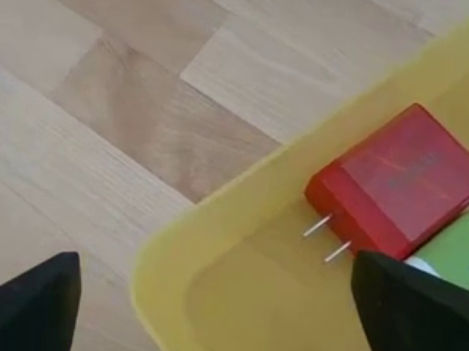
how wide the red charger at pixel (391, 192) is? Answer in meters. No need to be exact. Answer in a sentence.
The estimated width of the red charger at pixel (391, 192) is 0.06 meters.
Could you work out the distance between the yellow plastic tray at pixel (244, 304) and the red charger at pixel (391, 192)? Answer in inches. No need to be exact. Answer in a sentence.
The distance of the yellow plastic tray at pixel (244, 304) from the red charger at pixel (391, 192) is about 3 inches.
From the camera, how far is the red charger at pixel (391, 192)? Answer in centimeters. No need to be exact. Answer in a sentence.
The red charger at pixel (391, 192) sits 18 centimeters from the camera.
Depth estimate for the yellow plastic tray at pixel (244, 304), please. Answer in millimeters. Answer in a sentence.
The yellow plastic tray at pixel (244, 304) lies at roughly 203 millimeters from the camera.
